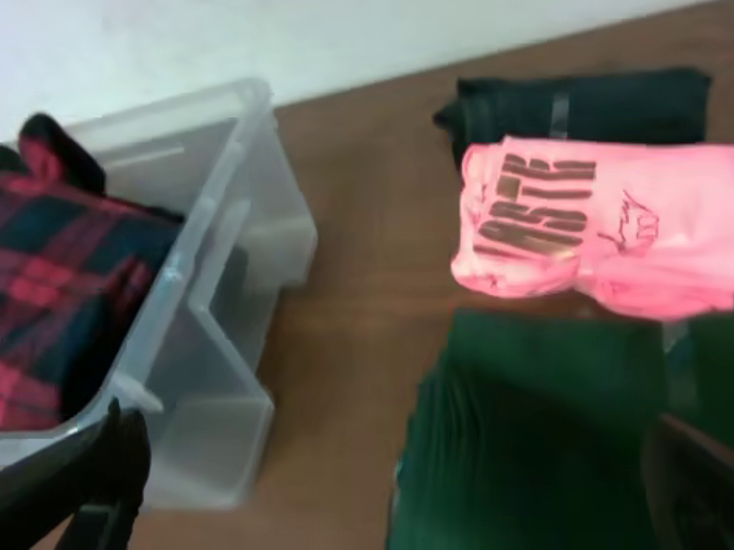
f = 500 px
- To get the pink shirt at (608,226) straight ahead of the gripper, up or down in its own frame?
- down
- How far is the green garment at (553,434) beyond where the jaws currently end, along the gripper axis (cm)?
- 11.0 cm
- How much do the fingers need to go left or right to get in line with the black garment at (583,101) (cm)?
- right 14.7 cm
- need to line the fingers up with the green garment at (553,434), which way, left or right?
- right
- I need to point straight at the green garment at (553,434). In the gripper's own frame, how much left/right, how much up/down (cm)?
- right 7.4 cm / down 9.7 cm
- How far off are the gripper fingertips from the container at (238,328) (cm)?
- 27.9 cm
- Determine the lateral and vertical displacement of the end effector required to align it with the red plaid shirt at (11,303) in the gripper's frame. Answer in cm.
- left 22.9 cm / down 7.0 cm
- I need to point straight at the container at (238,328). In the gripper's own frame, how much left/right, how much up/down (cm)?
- left 11.1 cm / down 11.2 cm
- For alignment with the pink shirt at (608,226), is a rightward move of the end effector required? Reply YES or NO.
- YES
